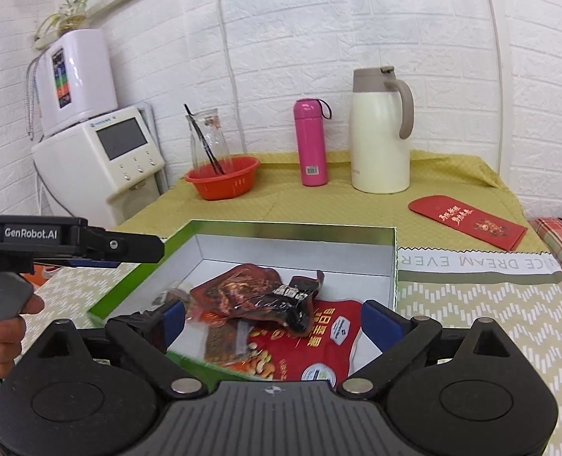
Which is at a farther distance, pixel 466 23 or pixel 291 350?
pixel 466 23

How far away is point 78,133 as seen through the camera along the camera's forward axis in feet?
2.013

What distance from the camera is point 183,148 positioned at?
2.712ft

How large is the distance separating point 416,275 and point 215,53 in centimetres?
70.0

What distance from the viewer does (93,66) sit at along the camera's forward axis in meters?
0.609

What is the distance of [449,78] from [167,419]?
0.729 meters

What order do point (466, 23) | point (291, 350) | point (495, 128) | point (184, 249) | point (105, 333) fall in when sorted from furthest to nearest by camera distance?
point (495, 128) → point (466, 23) → point (184, 249) → point (291, 350) → point (105, 333)

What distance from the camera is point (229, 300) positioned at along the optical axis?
314 mm

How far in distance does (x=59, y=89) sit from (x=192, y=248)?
2.302 feet

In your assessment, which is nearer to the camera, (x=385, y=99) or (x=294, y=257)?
(x=294, y=257)

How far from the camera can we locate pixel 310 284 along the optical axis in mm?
313

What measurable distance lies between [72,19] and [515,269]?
1186 millimetres

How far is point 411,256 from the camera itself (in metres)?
0.368

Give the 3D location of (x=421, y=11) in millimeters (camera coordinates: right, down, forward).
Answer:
(318, -483, 461)

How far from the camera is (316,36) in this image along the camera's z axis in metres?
0.570

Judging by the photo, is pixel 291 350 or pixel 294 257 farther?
pixel 294 257

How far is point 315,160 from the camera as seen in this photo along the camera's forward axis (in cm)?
64.4

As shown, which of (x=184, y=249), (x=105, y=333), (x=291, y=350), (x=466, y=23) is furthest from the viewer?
(x=466, y=23)

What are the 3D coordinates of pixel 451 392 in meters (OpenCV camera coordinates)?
(0.037, 0.035, 0.047)

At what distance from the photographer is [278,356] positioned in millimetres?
243

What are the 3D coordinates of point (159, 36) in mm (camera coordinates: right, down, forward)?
(-352, -565, 666)

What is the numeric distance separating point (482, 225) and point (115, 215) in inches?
34.33

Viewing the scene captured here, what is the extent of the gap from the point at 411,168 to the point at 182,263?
536 mm
